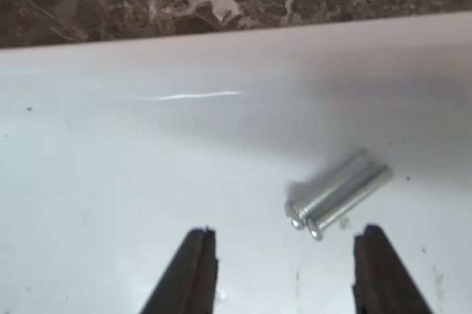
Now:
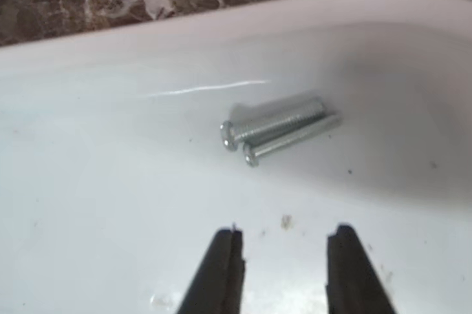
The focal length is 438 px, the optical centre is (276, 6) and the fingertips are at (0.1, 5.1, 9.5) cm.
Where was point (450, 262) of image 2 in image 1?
out of view
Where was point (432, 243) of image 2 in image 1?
out of view
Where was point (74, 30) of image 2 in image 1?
[137, 26]
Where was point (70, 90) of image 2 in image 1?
[130, 84]
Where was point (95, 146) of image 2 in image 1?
[151, 141]
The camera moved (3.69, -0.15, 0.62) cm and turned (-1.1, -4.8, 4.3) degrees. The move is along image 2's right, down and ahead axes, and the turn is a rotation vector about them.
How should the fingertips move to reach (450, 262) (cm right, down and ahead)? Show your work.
In image 1: out of view, so can't triangulate
Depth by eye ~ 13.1 cm
Right of the camera ~ 5.2 cm
Down from the camera ~ 7.2 cm
Offset = (right, down, depth) - fingertips = (5.2, 7.2, 13.1) - (0.1, 5.1, 9.5) = (5.1, 2.1, 3.6) cm
Between the fingers? no
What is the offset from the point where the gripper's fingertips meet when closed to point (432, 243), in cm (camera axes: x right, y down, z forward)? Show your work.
In image 1: out of view, so can't triangulate
Depth by eye ~ 13.2 cm
Right of the camera ~ 4.7 cm
Down from the camera ~ 6.7 cm
Offset = (right, down, depth) - fingertips = (4.7, 6.7, 13.2) - (0.1, 5.1, 9.5) = (4.6, 1.6, 3.7) cm
Between the fingers? no
